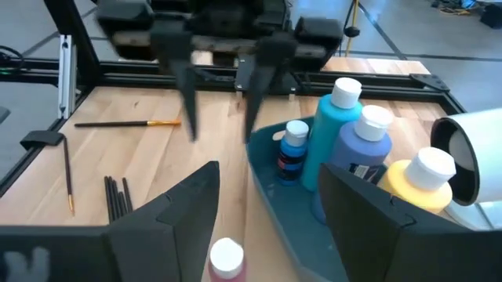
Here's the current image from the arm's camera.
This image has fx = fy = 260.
Operator: how far away is the periwinkle bottle at (363, 143) from the teal bottle at (339, 106)
Answer in inches. Just the number.
Robot: 2.1
Operator: Looking at this photo, is the periwinkle bottle at (363, 143) or the small blue bottle at (293, 141) farther from where the picture was taken?
Robot: small blue bottle
Operator: What depth does the camera see the teal bottle at (339, 106) at? Answer in inches. Just the number.
Robot: 10.7
